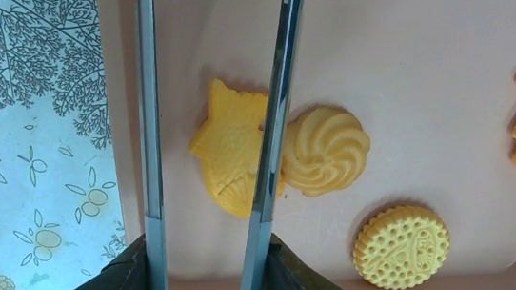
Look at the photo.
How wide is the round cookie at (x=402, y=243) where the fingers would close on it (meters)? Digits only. 0.047
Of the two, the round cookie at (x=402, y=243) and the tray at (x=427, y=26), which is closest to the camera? tray
